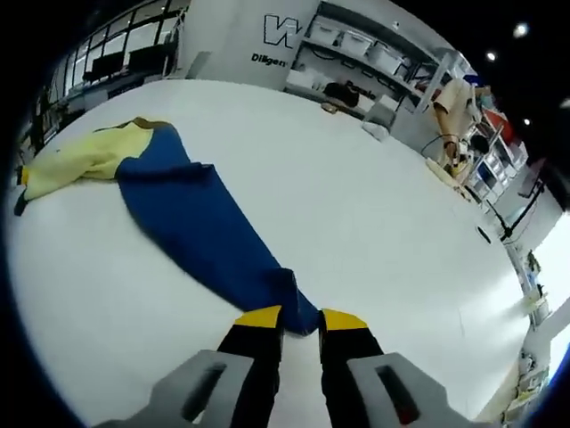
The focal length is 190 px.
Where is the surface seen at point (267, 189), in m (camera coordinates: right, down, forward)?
(-0.037, -0.043, 0.237)

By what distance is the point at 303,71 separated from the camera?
1539 mm

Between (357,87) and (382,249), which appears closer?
(382,249)

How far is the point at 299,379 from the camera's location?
0.107 metres

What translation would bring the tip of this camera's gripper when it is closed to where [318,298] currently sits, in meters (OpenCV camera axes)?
(0.008, 0.013, 0.033)

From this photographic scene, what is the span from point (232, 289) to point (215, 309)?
2.3 cm

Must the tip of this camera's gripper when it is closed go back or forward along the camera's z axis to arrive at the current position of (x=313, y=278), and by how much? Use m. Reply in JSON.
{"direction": "forward", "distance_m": 0.046}

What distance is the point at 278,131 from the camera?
379 mm

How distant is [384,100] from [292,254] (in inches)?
87.73

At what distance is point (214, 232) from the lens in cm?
16.9

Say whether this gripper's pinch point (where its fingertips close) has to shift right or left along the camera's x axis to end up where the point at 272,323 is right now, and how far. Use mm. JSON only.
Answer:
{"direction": "left", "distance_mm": 23}

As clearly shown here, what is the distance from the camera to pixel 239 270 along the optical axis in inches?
6.02

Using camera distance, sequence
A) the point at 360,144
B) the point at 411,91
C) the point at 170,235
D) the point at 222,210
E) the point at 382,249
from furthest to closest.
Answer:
the point at 411,91 > the point at 360,144 > the point at 382,249 > the point at 222,210 > the point at 170,235

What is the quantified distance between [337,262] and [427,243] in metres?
0.210

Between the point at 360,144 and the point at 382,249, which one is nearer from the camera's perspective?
the point at 382,249

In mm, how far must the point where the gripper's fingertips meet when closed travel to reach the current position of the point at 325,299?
40

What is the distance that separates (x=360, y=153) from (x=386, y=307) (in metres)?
0.398

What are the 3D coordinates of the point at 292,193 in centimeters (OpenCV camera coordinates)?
(-0.5, -4.0, 24.8)

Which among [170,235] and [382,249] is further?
[382,249]

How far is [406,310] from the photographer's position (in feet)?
0.575

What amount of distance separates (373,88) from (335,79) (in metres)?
0.544

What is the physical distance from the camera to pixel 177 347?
0.095m

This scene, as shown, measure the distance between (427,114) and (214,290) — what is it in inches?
51.84

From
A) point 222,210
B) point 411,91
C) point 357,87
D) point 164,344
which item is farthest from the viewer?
point 357,87

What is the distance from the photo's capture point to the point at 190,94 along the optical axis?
1.504ft

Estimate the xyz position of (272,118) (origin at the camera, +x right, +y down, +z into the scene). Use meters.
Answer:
(-0.064, -0.275, 0.434)

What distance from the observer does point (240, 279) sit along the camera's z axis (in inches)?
5.80
